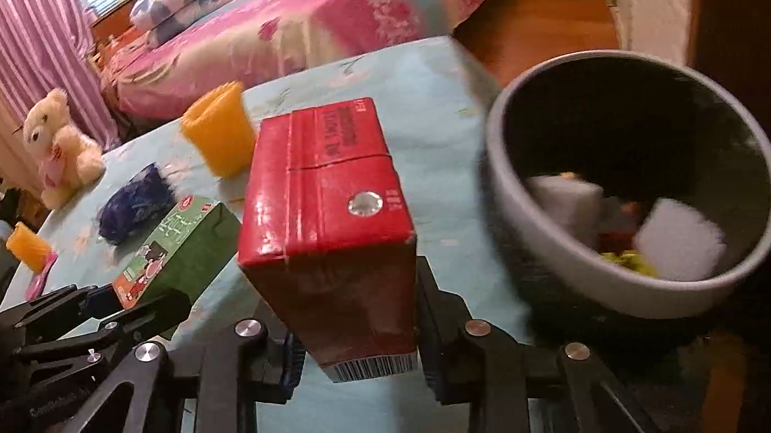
### If a robot that mixes up left and right were told to grab the one on the right in this view, which of the teddy bear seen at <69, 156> or the green packet seen at <192, 244> would it grab?
the teddy bear

### In the camera image, which way does the gripper travel when it goes straight from the teddy bear over to the green packet seen at <192, 244>: right or left?
right

### Rebuilding this photo as paper cutout layers, should the teddy bear be placed behind the green packet seen at <192, 244>?
yes

### If a sonar at the camera pinged, whose echo would come back first, the teddy bear or the green packet seen at <192, 244>?
the green packet

